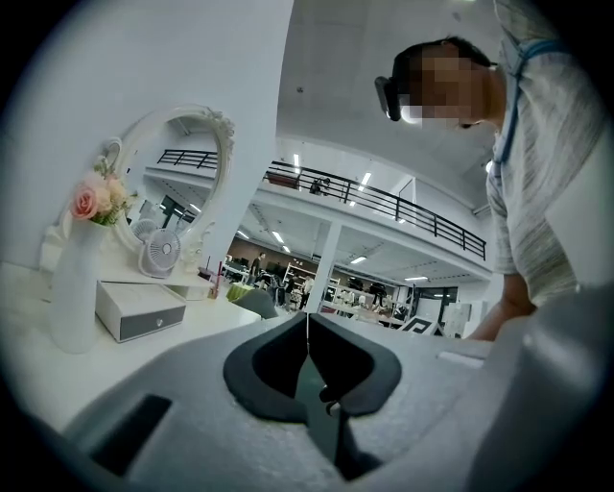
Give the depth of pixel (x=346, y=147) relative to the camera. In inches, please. About 148.5 inches.
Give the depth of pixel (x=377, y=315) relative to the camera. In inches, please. About 95.0 inches.
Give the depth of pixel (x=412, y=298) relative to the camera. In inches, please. About 106.5 inches.
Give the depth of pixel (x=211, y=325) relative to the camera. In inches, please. About 17.7 inches.
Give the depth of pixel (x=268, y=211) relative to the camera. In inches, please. About 151.2 inches.
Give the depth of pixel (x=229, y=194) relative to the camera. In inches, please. About 31.9 inches.
